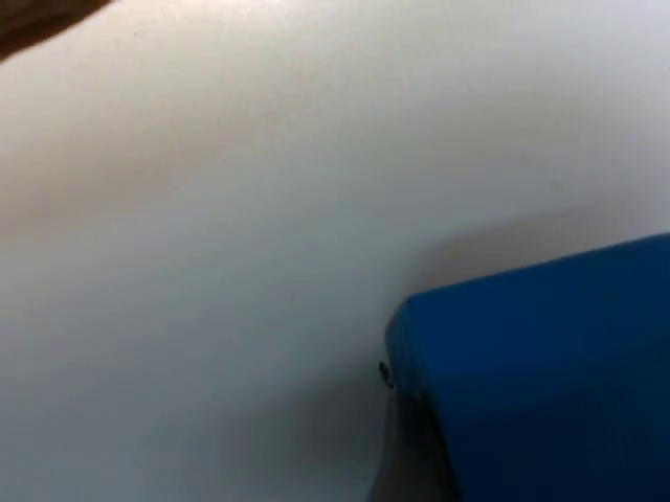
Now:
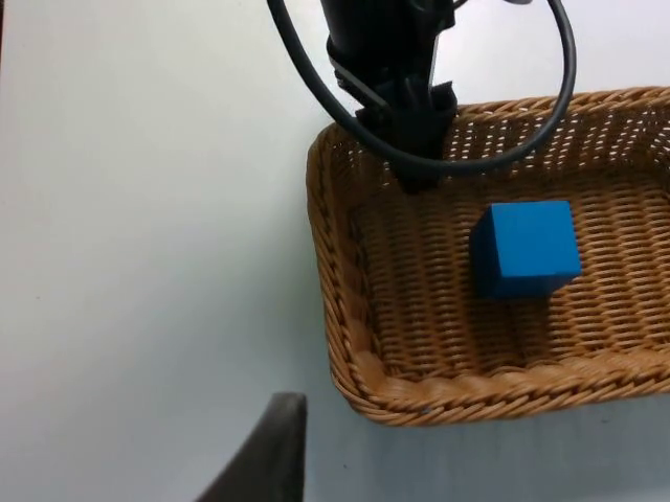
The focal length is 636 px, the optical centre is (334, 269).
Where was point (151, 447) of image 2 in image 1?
out of view
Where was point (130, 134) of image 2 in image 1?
out of view
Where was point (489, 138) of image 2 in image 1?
out of view
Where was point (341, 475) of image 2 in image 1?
out of view
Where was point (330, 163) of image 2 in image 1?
out of view
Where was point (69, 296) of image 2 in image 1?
out of view
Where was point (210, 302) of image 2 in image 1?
out of view
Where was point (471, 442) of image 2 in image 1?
out of view
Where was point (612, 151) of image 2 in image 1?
out of view
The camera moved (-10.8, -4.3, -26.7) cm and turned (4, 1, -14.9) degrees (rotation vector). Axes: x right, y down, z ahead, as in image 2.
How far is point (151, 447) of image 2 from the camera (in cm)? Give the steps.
Match in image 1: out of view, so can't triangulate
Estimated depth ≈ 40.4 cm
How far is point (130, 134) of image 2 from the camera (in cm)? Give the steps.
Match in image 1: out of view, so can't triangulate
Estimated depth ≈ 47.0 cm
